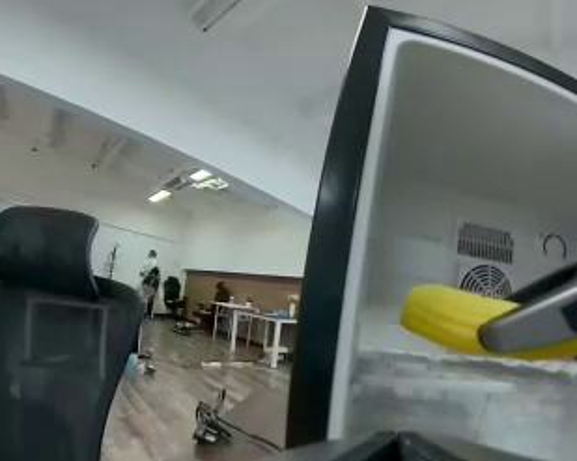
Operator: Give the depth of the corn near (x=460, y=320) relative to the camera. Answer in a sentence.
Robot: It's about 0.17 meters away.
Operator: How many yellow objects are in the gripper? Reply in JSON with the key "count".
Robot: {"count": 1}
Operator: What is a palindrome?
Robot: A palindrome is a word or phrase that reads the same forwards and backwards.
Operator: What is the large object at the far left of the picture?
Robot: A black office chair
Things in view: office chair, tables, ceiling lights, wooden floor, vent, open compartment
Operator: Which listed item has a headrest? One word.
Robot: Chair
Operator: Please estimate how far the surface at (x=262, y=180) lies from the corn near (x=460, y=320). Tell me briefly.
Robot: Around 3.16 meters, point to point.
